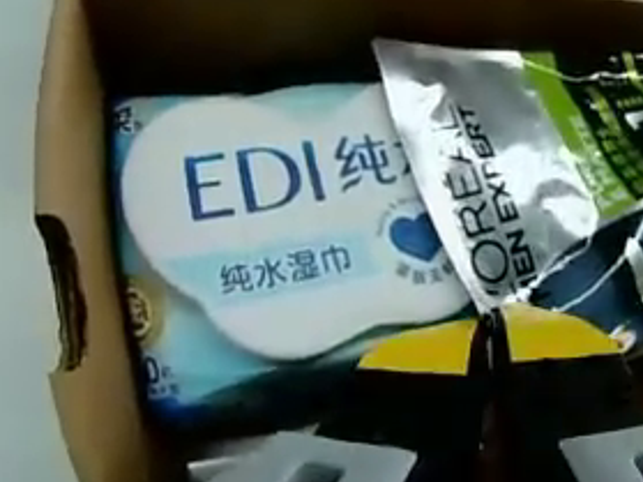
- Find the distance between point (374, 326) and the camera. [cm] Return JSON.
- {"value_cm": 12.2}
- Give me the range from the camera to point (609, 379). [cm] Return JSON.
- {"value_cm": 7.2}
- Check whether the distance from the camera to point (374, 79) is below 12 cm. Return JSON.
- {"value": false}
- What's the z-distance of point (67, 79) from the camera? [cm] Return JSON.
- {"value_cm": 10.1}
